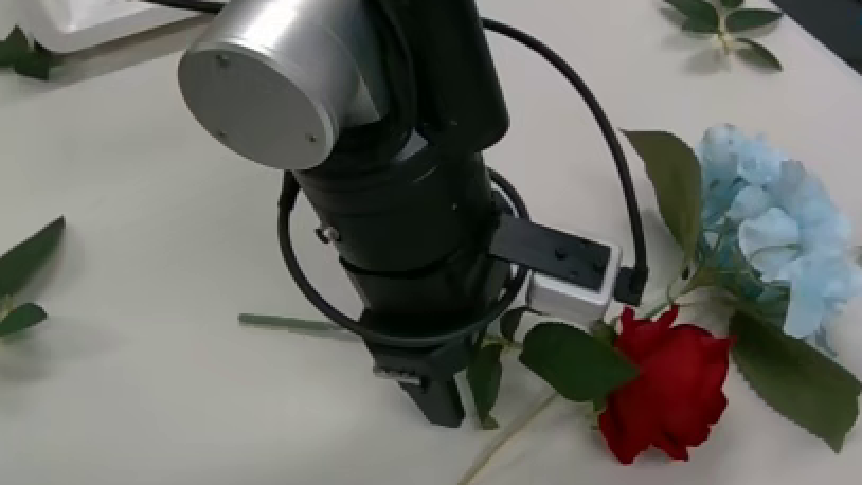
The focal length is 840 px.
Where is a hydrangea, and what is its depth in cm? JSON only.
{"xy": [765, 225], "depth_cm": 49.4}
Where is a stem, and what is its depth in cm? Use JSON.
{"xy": [528, 418], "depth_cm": 49.9}
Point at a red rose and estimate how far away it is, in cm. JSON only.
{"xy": [676, 399], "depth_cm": 43.9}
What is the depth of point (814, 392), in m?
0.490
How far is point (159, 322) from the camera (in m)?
0.557
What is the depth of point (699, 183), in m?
0.506
